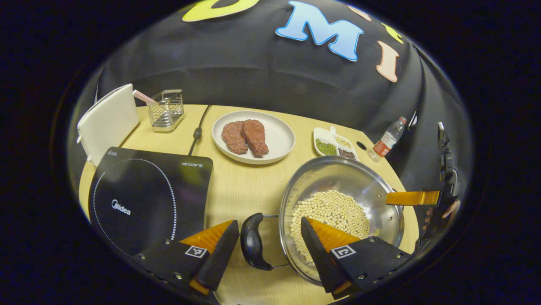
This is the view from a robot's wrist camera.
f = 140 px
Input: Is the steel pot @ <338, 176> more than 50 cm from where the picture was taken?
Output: Nope.
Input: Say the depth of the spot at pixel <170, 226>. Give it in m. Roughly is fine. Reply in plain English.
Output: The spot at pixel <170, 226> has a depth from the camera of 0.12 m.
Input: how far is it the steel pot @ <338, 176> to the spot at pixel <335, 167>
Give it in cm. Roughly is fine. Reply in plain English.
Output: The estimated distance from the spot at pixel <335, 167> to the steel pot @ <338, 176> is 3 cm.
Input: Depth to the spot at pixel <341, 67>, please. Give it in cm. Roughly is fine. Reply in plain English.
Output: Seen from the camera, the spot at pixel <341, 67> lies at a depth of 42 cm.
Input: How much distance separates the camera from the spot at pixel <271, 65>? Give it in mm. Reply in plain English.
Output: From the viewpoint of this photo, the spot at pixel <271, 65> is 415 mm away.
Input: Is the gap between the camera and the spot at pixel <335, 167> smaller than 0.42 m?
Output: Yep.
